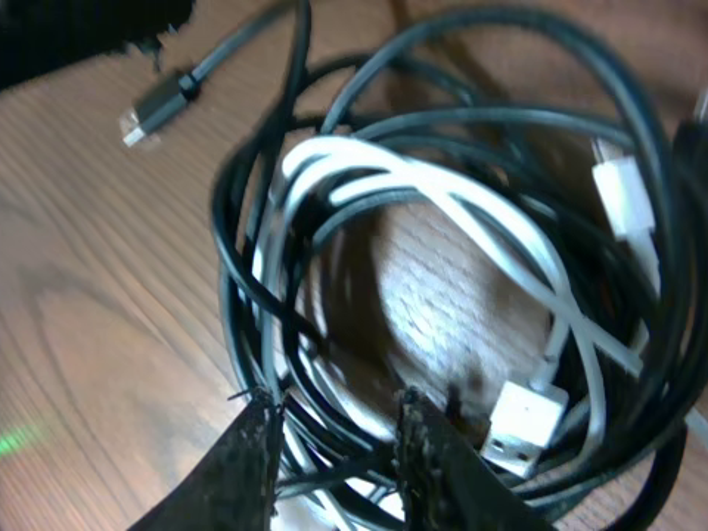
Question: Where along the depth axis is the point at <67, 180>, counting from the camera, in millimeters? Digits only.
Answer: 227

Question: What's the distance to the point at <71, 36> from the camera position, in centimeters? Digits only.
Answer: 7.4

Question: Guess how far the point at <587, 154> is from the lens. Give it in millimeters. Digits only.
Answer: 129

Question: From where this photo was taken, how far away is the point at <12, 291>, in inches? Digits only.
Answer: 10.0

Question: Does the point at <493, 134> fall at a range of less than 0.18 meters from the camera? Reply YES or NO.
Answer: YES

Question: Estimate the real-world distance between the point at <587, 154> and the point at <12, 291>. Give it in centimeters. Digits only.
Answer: 28.5

